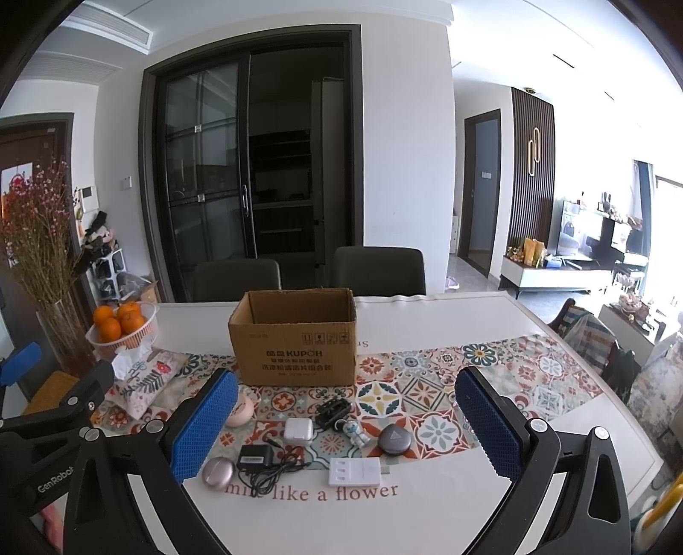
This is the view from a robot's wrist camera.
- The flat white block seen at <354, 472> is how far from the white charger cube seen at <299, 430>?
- 11.3 cm
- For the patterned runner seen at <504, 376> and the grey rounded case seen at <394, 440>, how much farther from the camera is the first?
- 14.0 cm
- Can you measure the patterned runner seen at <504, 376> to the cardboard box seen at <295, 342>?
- 46.4 cm
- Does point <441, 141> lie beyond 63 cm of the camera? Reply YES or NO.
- YES
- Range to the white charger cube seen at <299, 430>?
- 37.8 cm
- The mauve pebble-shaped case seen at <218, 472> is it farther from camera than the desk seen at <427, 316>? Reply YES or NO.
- NO
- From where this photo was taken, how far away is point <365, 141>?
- 136.8 cm
